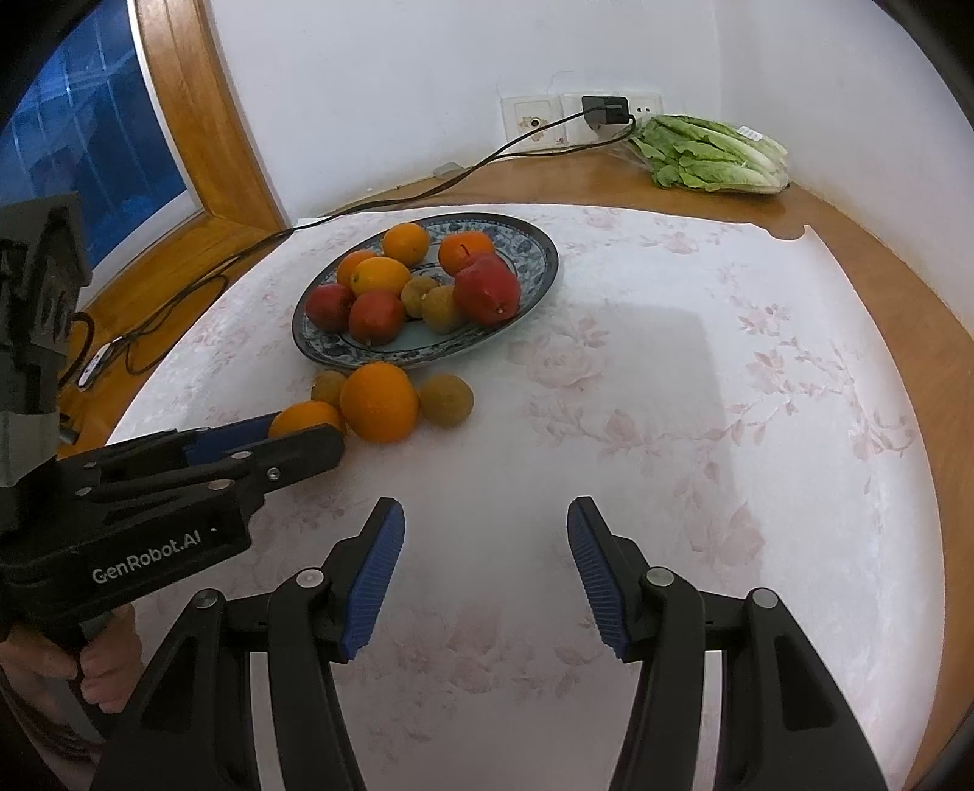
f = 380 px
### For someone standing in front of the camera and facing it, is the white floral cloth located at 705,377 to their left or right?
Left.

### Seen through the back of a slide of this image, which side holds the white floral cloth located at 705,377, left or right?
Left.

